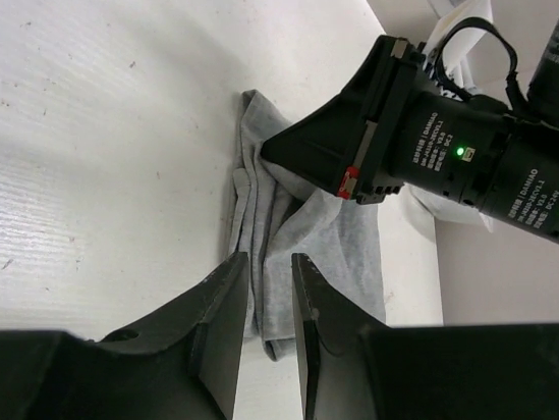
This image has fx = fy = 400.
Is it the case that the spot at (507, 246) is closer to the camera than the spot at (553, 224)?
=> No.
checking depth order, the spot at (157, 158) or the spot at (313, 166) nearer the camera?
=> The spot at (157, 158).
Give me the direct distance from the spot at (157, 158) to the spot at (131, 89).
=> 4.1 cm.
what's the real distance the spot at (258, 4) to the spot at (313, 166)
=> 17.5 cm.
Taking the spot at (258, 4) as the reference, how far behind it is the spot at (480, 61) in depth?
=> 46.2 cm.
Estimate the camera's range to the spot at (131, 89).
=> 22.5 cm.
